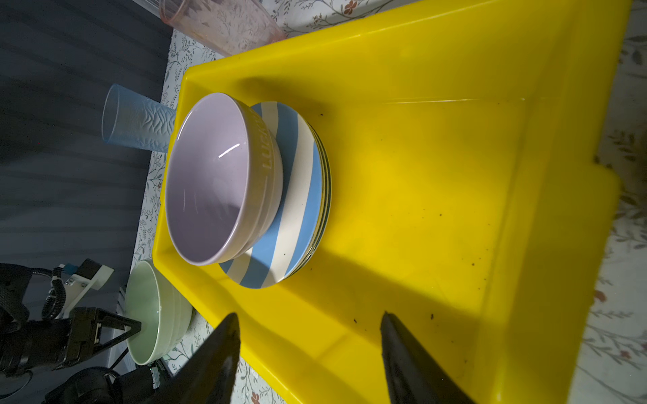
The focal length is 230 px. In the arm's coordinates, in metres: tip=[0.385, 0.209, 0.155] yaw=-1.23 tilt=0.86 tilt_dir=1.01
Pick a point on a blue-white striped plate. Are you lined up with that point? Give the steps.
Blue-white striped plate: at (286, 246)
Going straight down, the gripper lands at: (398, 278)
Error right in the picture ≈ -0.099 m
Error up in the picture ≈ 0.027 m
Picture right, in the arm's axes = (cos(yaw), sin(yaw)) = (cos(-1.23), sin(-1.23)) = (0.334, -0.942)
Picture up, in the arm's axes = (-sin(yaw), cos(yaw)) = (0.942, 0.334)
Move = error right × picture right + error up × picture up = -0.099 × (0.334, -0.942) + 0.027 × (0.942, 0.334) = (-0.008, 0.102) m
Goal = tip + move = (0.385, 0.209) + (-0.008, 0.102) = (0.377, 0.311) m
Length of the move = √((-0.008)² + 0.102²) = 0.102 m
Lined up (within 0.02 m)? 0.102 ≥ 0.02, so no
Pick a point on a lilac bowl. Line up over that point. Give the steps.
Lilac bowl: at (223, 180)
Going straight down, the gripper lands at: (398, 278)
Error right in the picture ≈ -0.187 m
Error up in the picture ≈ 0.101 m
Picture right, in the arm's axes = (cos(yaw), sin(yaw)) = (cos(-1.23), sin(-1.23)) = (0.334, -0.942)
Picture up, in the arm's axes = (-sin(yaw), cos(yaw)) = (0.942, 0.334)
Move = error right × picture right + error up × picture up = -0.187 × (0.334, -0.942) + 0.101 × (0.942, 0.334) = (0.033, 0.210) m
Goal = tip + move = (0.385, 0.209) + (0.033, 0.210) = (0.418, 0.419) m
Length of the move = √(0.033² + 0.210²) = 0.213 m
Lined up already (within 0.02 m)? 0.213 ≥ 0.02, so no
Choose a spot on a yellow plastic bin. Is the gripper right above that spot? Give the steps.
Yellow plastic bin: at (450, 97)
Going straight down, the gripper lands at: (398, 278)
Error right in the picture ≈ 0.054 m
Error up in the picture ≈ 0.141 m
Picture right, in the arm's axes = (cos(yaw), sin(yaw)) = (cos(-1.23), sin(-1.23)) = (0.334, -0.942)
Picture up, in the arm's axes = (-sin(yaw), cos(yaw)) = (0.942, 0.334)
Move = error right × picture right + error up × picture up = 0.054 × (0.334, -0.942) + 0.141 × (0.942, 0.334) = (0.151, -0.004) m
Goal = tip + move = (0.385, 0.209) + (0.151, -0.004) = (0.536, 0.205) m
Length of the move = √(0.151² + (-0.004)²) = 0.151 m
Lined up (within 0.02 m)? 0.151 ≥ 0.02, so no
